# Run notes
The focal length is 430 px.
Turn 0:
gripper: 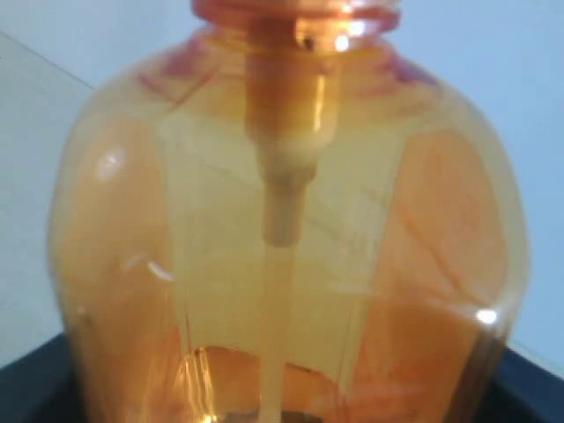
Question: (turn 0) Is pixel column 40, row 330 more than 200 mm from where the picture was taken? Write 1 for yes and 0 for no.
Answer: 1

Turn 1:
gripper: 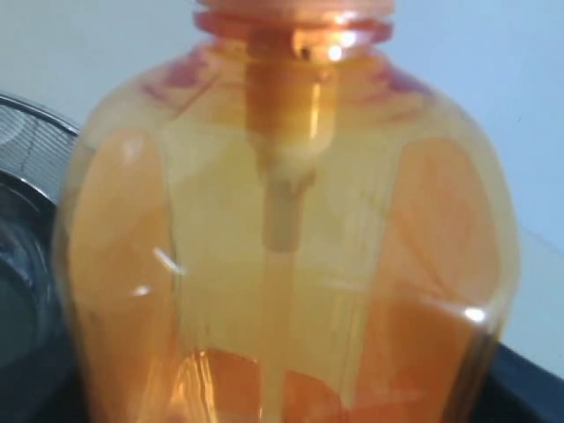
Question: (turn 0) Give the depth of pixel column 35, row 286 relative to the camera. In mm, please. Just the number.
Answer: 380

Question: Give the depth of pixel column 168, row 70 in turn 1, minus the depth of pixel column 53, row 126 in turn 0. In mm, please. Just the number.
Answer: -70

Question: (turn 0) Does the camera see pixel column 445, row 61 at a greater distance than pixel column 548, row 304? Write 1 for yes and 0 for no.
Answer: 0

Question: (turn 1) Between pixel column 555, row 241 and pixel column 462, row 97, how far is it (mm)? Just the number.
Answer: 198

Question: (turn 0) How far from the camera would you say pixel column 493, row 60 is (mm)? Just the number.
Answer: 375

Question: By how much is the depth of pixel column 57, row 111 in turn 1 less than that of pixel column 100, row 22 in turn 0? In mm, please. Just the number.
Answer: 166

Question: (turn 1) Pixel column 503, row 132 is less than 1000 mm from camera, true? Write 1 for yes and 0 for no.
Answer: 1

